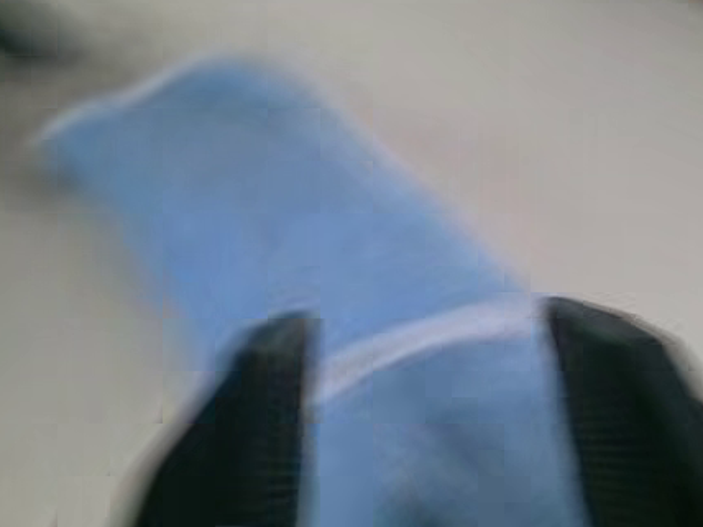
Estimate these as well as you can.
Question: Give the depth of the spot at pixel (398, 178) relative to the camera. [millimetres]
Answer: 257

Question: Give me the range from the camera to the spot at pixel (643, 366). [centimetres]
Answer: 7.4

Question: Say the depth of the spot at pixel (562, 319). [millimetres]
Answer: 98

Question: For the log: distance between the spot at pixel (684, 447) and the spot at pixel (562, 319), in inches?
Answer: 1.4

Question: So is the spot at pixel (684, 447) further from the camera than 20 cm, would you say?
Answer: No.

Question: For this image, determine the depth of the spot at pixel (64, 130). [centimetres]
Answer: 26.4

